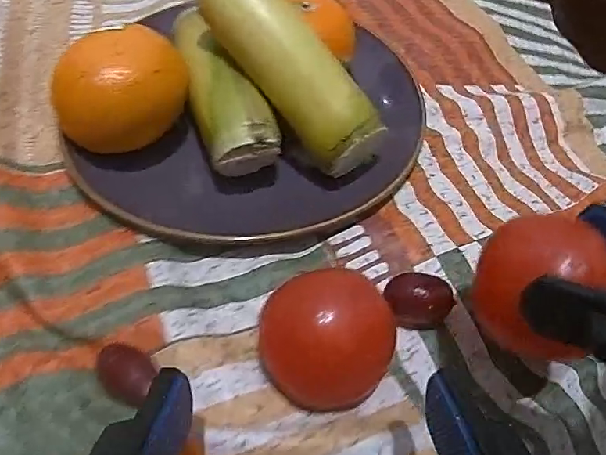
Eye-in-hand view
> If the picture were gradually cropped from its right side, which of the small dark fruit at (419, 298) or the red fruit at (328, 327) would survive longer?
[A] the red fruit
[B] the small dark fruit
A
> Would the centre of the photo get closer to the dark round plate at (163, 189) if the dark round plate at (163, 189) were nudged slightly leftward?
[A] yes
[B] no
B
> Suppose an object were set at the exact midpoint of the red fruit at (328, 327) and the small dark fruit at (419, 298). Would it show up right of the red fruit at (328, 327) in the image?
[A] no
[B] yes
B
